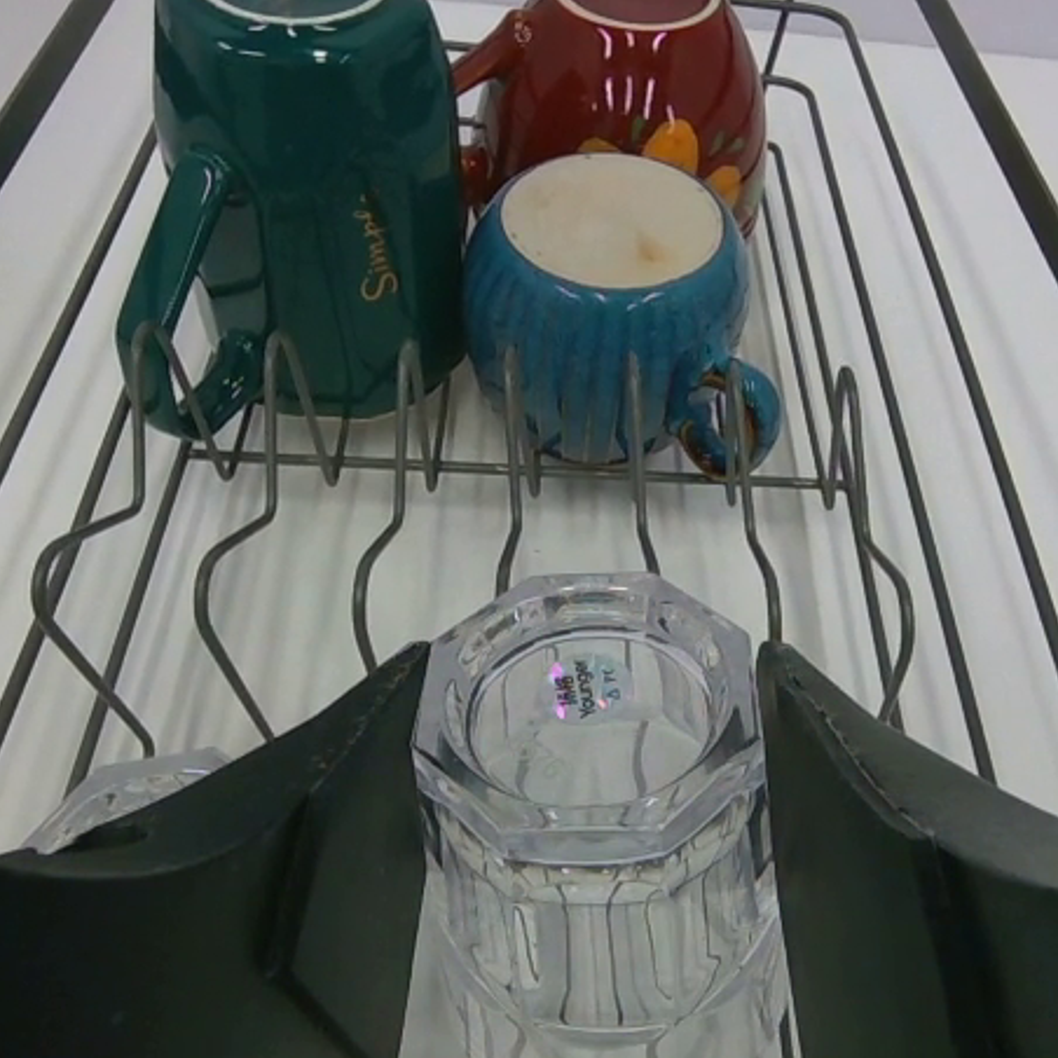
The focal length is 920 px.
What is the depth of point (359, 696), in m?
0.12
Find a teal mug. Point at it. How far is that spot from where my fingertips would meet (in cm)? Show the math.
Where the fingertips would meet: pixel (598, 669), depth ≈ 14.9 cm
Teal mug: pixel (303, 176), depth ≈ 21.7 cm
Forward = object depth - fingertip depth = 21.7 - 14.9 = 6.8 cm
Right of the fingertips ≈ -7.0 cm
Down from the fingertips ≈ -10.9 cm
Straight-line distance = sqrt(forward^2 + right^2 + down^2) = sqrt(6.8^2 + (-7.0)^2 + (-10.9)^2) = 14.6 cm
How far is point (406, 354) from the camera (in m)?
0.27
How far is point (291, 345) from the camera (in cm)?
25.4
